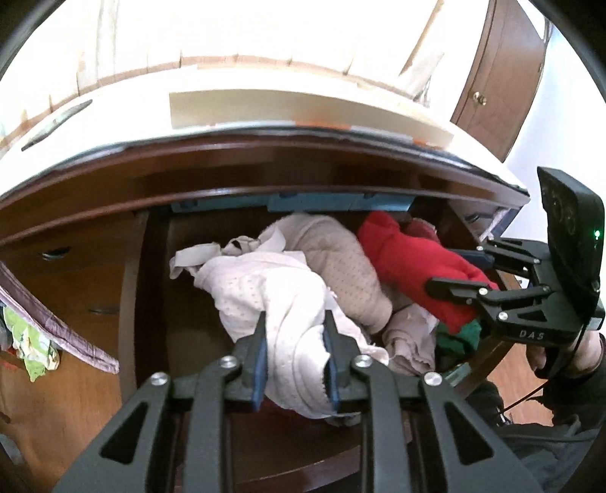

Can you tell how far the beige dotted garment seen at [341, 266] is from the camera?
193 millimeters
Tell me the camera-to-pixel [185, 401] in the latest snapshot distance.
62 millimeters
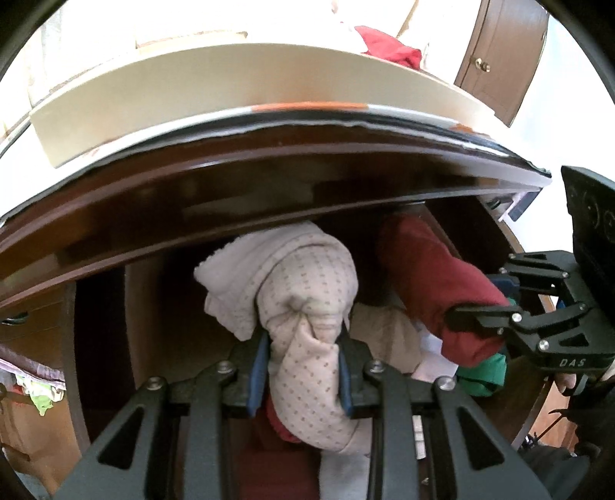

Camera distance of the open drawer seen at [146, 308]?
165 millimeters
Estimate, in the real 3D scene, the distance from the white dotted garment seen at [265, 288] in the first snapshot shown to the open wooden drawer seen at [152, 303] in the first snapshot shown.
107 millimeters
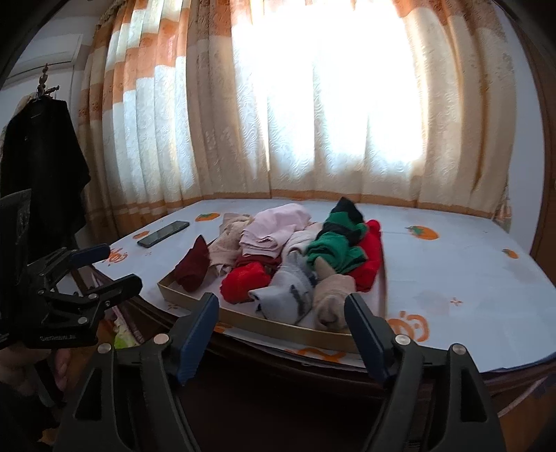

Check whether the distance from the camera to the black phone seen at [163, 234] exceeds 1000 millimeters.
no
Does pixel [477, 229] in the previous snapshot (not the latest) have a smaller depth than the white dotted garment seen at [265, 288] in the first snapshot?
no
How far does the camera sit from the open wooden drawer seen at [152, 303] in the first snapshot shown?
152 millimeters
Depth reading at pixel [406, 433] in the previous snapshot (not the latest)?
42 millimeters
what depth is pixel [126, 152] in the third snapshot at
876 millimeters
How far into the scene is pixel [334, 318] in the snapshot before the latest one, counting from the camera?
85 millimeters
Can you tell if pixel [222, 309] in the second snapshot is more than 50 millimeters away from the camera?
yes
